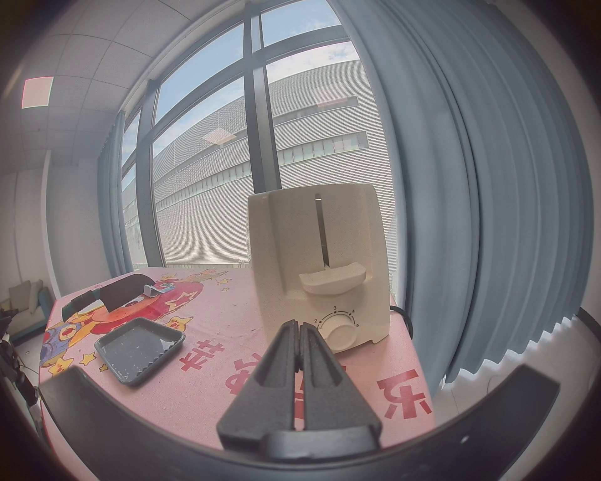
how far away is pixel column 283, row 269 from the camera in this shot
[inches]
around 4.8 inches
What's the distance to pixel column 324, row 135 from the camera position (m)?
around 0.721 meters
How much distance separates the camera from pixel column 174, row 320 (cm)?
around 21.8 centimeters
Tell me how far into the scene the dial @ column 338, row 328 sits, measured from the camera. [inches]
around 4.6 inches
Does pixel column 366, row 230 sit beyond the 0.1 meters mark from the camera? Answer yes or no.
yes
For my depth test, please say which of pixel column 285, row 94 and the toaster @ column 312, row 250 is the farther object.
pixel column 285, row 94
